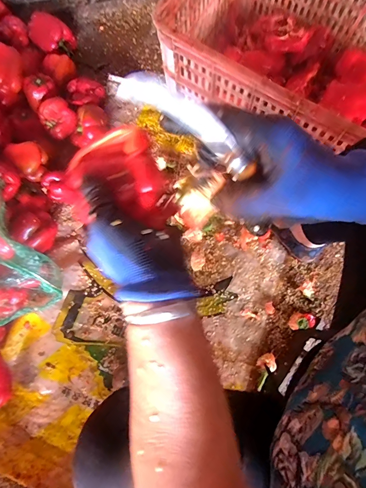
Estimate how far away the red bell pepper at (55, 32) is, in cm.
81.4
